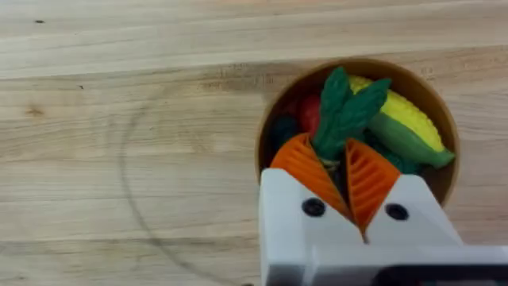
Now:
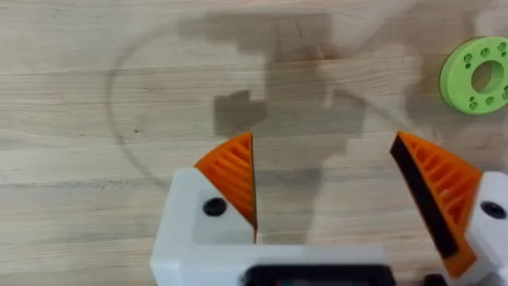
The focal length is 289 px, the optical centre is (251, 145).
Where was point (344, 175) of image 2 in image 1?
out of view
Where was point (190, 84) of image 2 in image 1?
out of view
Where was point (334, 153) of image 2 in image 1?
out of view
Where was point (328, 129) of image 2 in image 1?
out of view
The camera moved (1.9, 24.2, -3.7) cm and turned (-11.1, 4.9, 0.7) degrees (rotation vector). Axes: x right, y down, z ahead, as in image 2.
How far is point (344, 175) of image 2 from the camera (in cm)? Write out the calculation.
Match in image 1: out of view, so can't triangulate
Estimated depth ≈ 27.4 cm
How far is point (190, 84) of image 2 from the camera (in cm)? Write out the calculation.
Match in image 1: out of view, so can't triangulate
Estimated depth ≈ 25.4 cm
